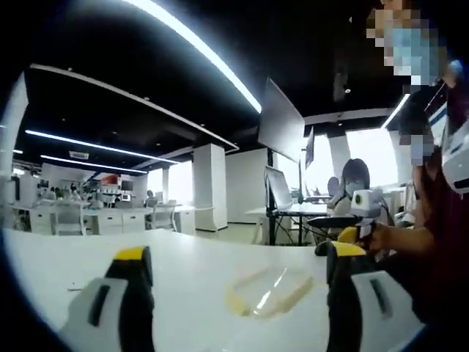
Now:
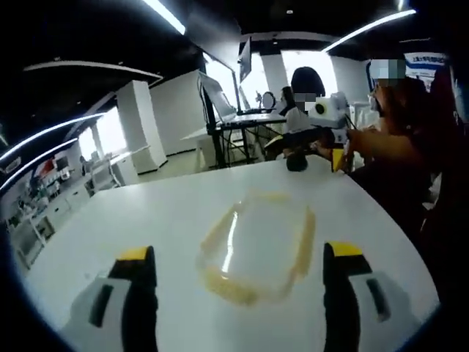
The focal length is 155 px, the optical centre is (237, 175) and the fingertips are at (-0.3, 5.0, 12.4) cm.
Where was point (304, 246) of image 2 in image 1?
[294, 296]
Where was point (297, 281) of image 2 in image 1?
[279, 313]
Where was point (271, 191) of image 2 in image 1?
[295, 265]
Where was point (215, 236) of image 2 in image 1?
[243, 283]
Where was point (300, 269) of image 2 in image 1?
[283, 307]
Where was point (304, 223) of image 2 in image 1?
[303, 286]
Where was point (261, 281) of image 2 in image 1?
[256, 306]
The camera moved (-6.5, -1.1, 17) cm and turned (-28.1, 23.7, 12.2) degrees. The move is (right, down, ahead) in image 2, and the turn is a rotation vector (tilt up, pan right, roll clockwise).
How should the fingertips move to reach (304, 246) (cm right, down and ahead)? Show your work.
Match in image 1: (294, 296)
Lens distortion: too large to triangulate
Estimated depth ≈ 19.7 cm
Right of the camera ≈ 10.0 cm
Down from the camera ≈ 10.4 cm
Offset = (right, down, depth) − fingertips = (10.0, 10.4, 19.7) − (-0.3, 5.0, 12.4) = (10.3, 5.4, 7.3) cm
Would closing now pinch that exact spot? no
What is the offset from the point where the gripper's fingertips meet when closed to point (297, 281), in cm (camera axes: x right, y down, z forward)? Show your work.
Match in image 1: (279, 313)
Lens distortion: too large to triangulate
Estimated depth ≈ 14.8 cm
Right of the camera ≈ 7.6 cm
Down from the camera ≈ 13.2 cm
Offset = (right, down, depth) − fingertips = (7.6, 13.2, 14.8) − (-0.3, 5.0, 12.4) = (7.9, 8.2, 2.4) cm
Would closing now pinch that exact spot? no
